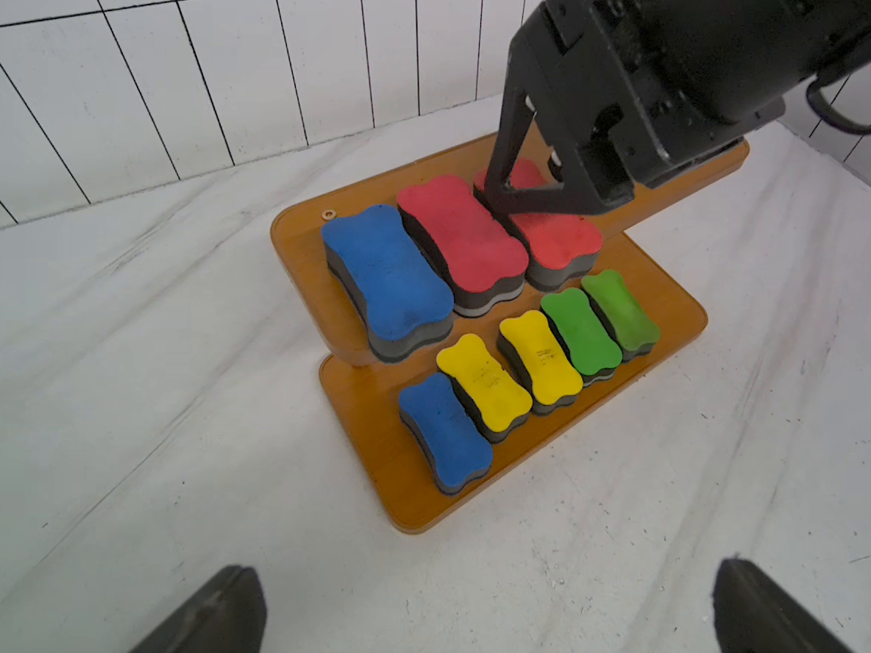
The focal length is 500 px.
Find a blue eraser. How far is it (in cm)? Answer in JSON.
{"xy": [456, 448], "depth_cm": 30.5}
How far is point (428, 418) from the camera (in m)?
0.315
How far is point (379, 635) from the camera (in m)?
0.272
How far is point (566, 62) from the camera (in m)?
0.158
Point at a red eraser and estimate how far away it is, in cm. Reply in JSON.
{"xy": [475, 254], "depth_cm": 21.8}
